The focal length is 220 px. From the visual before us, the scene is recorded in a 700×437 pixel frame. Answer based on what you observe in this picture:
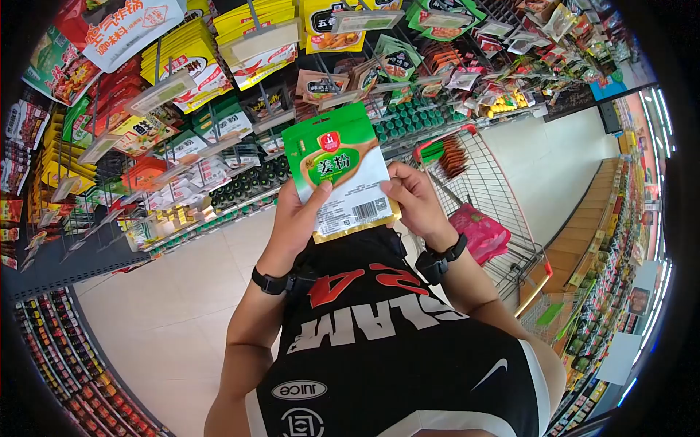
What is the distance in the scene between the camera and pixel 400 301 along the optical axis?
298 mm

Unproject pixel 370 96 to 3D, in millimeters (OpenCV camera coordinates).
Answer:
(117, -411, 741)

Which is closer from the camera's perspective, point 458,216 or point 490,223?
point 490,223

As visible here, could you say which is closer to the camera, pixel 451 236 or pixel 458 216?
pixel 451 236

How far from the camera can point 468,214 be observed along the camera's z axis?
94.3 centimetres

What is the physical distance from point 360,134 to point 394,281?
232 mm

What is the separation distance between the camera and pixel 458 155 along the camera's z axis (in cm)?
90.7

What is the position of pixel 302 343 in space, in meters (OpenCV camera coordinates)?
(-0.043, 0.164, 0.234)

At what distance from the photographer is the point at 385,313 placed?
287mm

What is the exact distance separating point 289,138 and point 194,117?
1.009 ft

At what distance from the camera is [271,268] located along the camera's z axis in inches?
12.57

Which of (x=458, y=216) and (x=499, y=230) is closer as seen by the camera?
(x=499, y=230)

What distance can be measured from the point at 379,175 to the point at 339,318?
8.25 inches

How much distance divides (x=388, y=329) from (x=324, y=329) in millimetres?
89

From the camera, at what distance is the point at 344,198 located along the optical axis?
312mm

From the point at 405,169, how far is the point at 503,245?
2.956 feet

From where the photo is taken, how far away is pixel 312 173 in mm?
320

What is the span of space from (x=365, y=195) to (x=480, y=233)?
796 mm

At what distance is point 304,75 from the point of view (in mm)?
473

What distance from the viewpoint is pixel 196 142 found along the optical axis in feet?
1.648

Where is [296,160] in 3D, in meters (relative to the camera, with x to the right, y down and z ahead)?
(-0.062, -0.072, 0.321)

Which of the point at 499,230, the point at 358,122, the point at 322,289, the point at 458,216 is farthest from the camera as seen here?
the point at 458,216

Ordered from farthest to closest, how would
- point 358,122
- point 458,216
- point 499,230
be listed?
point 458,216 > point 499,230 > point 358,122
